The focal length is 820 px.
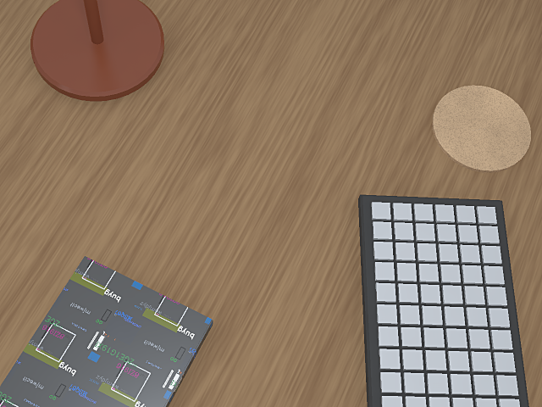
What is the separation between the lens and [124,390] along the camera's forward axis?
2.085 ft

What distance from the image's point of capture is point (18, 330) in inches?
26.19

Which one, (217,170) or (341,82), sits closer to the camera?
(217,170)

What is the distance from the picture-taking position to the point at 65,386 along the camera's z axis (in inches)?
24.95

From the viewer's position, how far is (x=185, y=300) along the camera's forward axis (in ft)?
2.253

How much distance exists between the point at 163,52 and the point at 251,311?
27.0 centimetres

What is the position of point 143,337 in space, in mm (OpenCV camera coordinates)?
(-102, 108, 655)

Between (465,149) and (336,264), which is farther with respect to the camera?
(465,149)

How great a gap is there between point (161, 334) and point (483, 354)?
0.263 meters

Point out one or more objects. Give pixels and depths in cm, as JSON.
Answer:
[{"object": "coaster", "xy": [481, 129], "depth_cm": 78.0}]

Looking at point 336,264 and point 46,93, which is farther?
point 46,93

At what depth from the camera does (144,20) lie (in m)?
0.794

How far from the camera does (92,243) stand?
27.68 inches

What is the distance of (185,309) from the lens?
66.8 centimetres

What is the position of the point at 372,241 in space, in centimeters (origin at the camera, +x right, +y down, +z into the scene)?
(8.8, 3.3, 70.8)

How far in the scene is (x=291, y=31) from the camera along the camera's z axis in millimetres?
819

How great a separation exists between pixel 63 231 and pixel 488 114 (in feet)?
1.353

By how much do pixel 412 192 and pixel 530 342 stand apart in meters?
0.167
